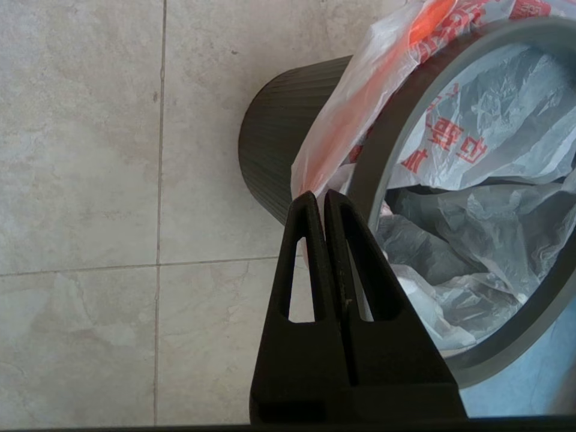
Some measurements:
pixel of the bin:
(276, 156)
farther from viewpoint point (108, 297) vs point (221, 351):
point (221, 351)
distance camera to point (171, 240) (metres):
0.478
